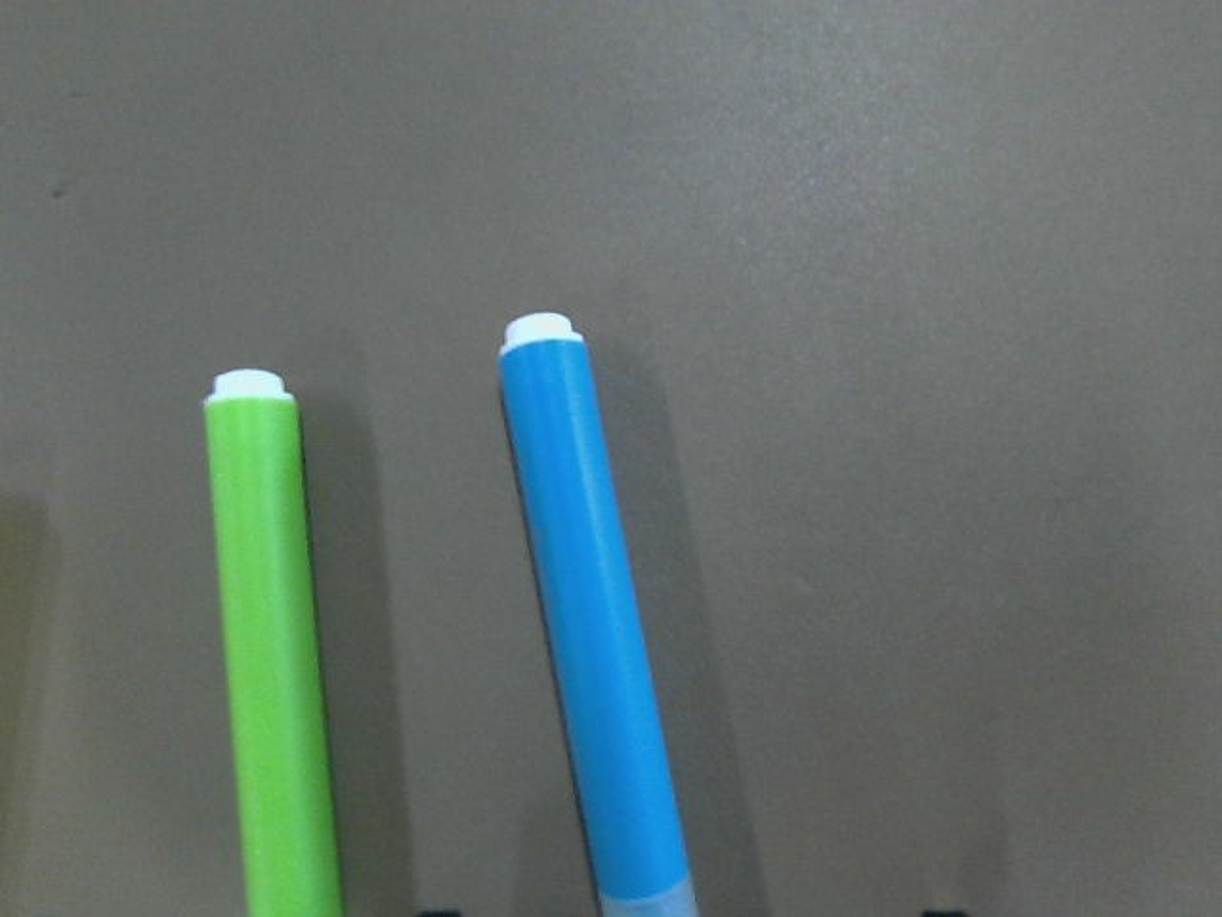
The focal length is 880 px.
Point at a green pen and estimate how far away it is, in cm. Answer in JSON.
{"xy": [252, 421], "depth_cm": 14.7}
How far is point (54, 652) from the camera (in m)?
0.16
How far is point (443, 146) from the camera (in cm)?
15.8
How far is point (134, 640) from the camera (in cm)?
15.5
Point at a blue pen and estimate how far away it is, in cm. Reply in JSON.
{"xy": [634, 831], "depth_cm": 13.3}
